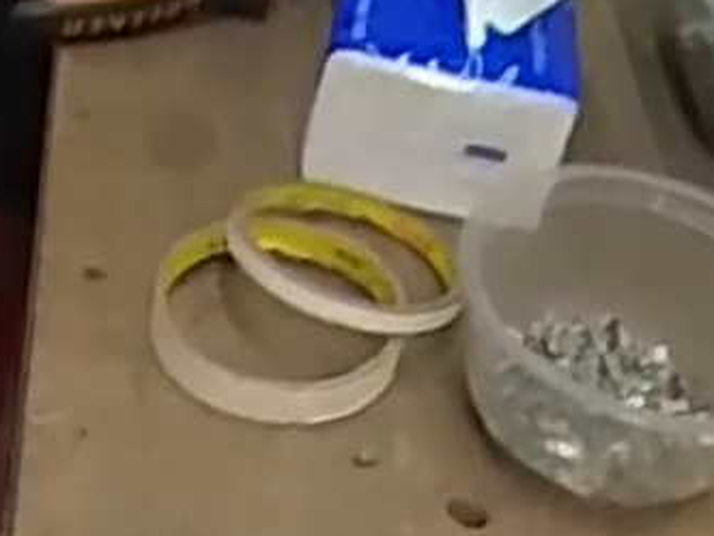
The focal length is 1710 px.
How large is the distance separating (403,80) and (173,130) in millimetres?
89

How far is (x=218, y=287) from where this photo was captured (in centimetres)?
57.8

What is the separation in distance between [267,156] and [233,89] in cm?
4.4

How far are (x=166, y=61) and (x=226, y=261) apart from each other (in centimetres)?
11.7

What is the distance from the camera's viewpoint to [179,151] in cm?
62.2

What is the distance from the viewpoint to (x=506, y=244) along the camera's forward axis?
60.1 centimetres

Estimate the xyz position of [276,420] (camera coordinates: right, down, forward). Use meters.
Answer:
(-0.026, 0.048, 0.541)

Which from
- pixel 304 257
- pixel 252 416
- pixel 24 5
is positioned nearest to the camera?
pixel 252 416

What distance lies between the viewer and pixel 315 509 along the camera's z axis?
0.52 m

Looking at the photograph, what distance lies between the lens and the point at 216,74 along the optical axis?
2.175 feet

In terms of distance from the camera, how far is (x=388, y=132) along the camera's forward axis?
0.62 meters

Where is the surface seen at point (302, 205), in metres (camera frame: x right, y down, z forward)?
(-0.020, -0.022, 0.611)

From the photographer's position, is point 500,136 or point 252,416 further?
point 500,136

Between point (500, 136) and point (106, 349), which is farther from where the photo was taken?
point (500, 136)

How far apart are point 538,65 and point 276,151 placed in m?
0.10

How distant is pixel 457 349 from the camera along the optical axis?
22.90 inches

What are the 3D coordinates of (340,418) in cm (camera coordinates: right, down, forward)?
(-0.5, 4.8, 54.6)

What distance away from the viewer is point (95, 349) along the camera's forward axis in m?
0.55

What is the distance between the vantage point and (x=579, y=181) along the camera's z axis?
0.58 meters

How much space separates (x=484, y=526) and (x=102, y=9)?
0.26m

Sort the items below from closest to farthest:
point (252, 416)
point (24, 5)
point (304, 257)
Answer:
1. point (252, 416)
2. point (304, 257)
3. point (24, 5)

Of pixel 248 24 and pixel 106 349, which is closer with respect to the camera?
pixel 106 349

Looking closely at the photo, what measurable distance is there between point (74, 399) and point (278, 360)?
0.220ft
